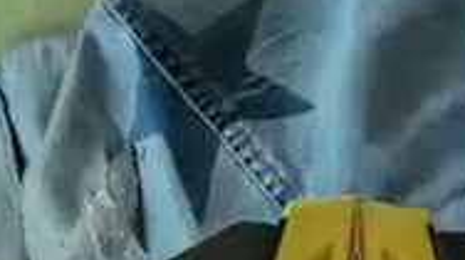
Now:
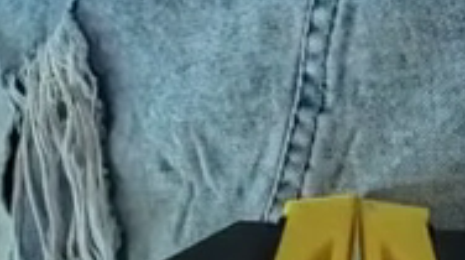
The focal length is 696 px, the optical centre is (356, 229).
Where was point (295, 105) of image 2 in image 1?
out of view
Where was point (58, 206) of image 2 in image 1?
out of view
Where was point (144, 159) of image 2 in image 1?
out of view
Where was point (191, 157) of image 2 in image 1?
out of view
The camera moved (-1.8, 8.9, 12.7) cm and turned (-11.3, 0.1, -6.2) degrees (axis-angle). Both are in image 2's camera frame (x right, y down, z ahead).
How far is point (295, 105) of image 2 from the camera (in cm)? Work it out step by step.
In image 1: out of view, so can't triangulate
Depth by eye ~ 19.5 cm
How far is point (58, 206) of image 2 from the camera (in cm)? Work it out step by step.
In image 1: out of view, so can't triangulate
Depth by eye ~ 26.3 cm
